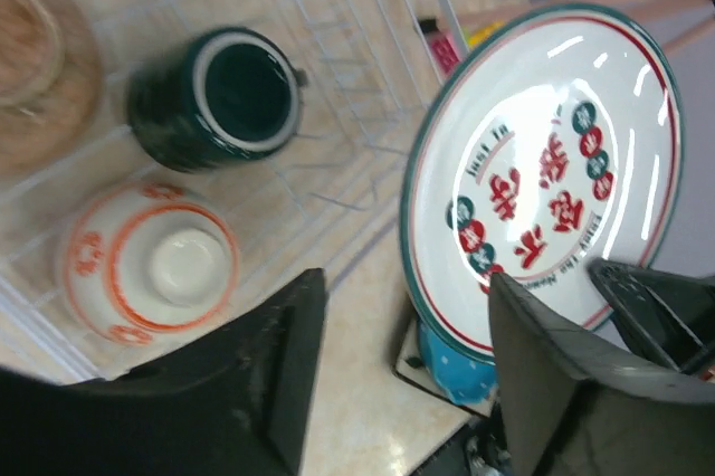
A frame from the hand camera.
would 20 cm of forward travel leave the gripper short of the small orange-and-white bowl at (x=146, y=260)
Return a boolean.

false

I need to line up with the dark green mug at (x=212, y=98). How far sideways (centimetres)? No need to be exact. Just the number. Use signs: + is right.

-11

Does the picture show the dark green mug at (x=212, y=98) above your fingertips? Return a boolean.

true

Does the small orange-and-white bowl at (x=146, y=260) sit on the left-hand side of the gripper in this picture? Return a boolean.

true

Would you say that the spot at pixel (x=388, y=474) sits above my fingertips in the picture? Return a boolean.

false

